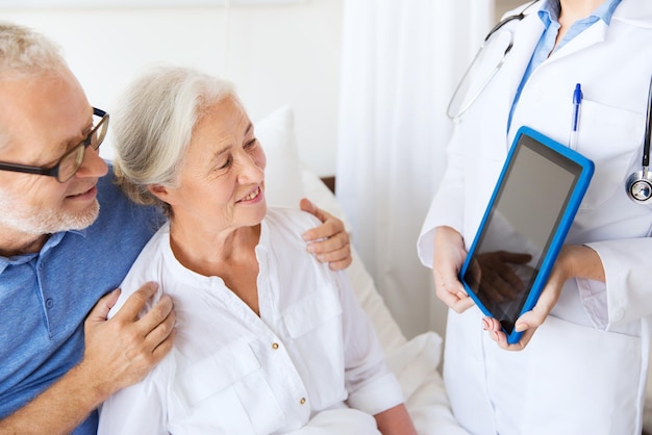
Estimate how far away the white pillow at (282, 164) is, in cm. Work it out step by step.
Edge pixels: (277, 109), (291, 208)
True size parallel to the image plane ≈ 25.8 cm
Size in pixels = sqrt((291 - 277)^2 + (208 - 109)^2) = 100 px
Focal length ≈ 650 px
Distance = focal length * true size / size in pixels = 650 * 25.8 / 100 = 167.7 cm
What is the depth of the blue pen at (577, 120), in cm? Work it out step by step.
Edge pixels: (579, 83), (572, 148)
True size parallel to the image plane ≈ 10.5 cm
Size in pixels = sqrt((579 - 572)^2 + (148 - 83)^2) = 65 px
Distance = focal length * true size / size in pixels = 650 * 10.5 / 65 = 105.0 cm
